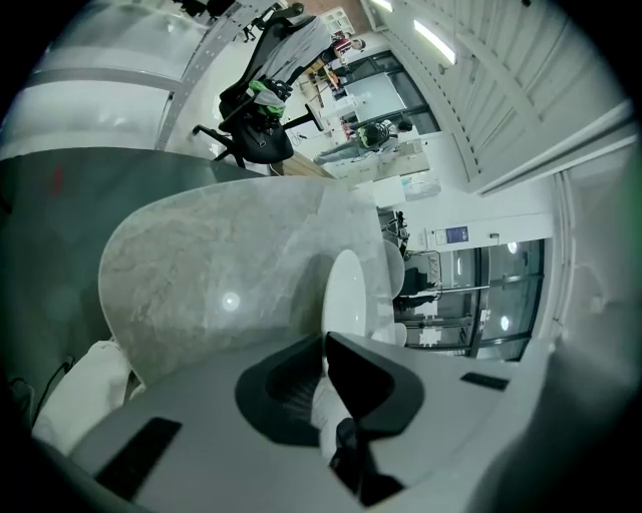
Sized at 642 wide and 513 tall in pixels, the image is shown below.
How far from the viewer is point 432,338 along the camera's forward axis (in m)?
2.943

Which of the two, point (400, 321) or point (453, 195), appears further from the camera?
point (400, 321)

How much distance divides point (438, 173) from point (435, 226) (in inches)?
40.97

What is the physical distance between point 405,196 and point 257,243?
306.9 cm

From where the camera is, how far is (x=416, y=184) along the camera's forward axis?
2.235 m

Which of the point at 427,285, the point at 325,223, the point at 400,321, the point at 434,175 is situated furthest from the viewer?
the point at 400,321

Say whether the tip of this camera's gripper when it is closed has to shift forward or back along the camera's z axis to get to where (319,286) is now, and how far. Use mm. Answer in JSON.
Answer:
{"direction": "forward", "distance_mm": 37}

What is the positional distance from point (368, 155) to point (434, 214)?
65.80 inches

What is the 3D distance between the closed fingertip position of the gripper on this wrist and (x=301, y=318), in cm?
2.6

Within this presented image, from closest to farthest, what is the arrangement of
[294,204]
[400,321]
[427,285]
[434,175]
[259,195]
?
[259,195] → [294,204] → [434,175] → [427,285] → [400,321]

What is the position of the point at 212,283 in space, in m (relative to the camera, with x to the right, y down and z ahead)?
(-0.053, 0.012, 0.065)

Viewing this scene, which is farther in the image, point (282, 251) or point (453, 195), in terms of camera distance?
point (453, 195)

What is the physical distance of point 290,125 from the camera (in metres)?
0.922

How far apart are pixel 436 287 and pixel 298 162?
323.3 cm

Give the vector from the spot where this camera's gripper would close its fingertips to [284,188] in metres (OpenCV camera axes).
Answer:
(-0.037, -0.110, 0.004)

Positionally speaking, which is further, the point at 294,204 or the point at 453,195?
the point at 453,195

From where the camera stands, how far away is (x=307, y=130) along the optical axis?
211.9 centimetres

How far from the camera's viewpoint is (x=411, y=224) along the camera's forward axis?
8.747 feet

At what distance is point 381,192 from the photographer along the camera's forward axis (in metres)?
2.401

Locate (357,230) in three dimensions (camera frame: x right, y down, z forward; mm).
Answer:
(67, -51, 269)

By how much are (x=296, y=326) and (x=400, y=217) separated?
288.5cm

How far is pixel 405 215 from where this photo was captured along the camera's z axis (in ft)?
8.807

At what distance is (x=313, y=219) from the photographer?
0.145m

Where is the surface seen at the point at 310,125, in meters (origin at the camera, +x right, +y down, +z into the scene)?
(-0.191, -2.458, 2.244)

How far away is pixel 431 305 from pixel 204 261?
3.950 meters

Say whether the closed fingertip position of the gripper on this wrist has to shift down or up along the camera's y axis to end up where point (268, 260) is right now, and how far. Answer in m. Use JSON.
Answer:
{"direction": "up", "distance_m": 0.053}

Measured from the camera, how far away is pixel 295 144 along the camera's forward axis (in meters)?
1.786
